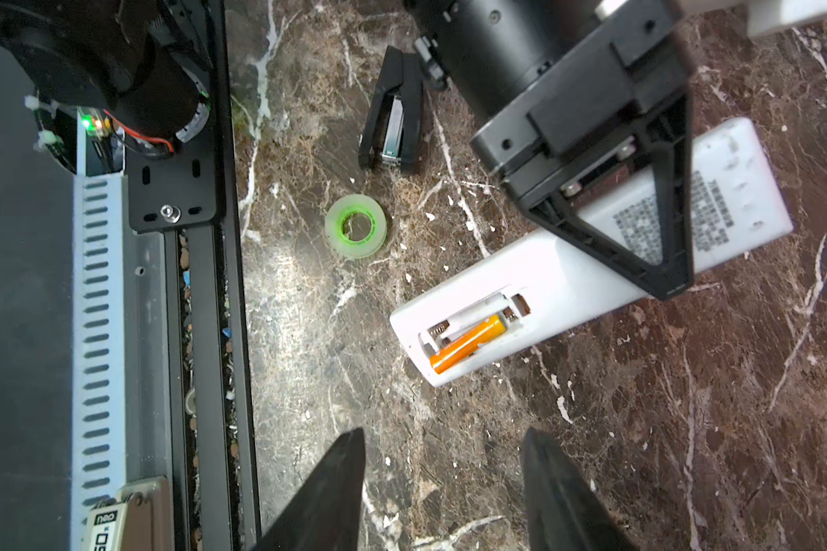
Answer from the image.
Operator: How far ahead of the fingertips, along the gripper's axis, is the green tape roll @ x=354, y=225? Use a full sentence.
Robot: The along-axis distance from the fingertips to the green tape roll @ x=354, y=225 works out to 22.0 centimetres.
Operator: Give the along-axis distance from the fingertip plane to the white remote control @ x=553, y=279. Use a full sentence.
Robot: Looking down the gripper's axis, the fingertips are behind the white remote control @ x=553, y=279 by 7.7 centimetres.
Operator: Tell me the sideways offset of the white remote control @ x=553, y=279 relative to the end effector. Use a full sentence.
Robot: The horizontal offset in the image from the tool tip to the white remote control @ x=553, y=279 is 5.4 centimetres right.
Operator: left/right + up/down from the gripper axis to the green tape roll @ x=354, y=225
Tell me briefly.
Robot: Go 7.3 centimetres left and 2.6 centimetres down.
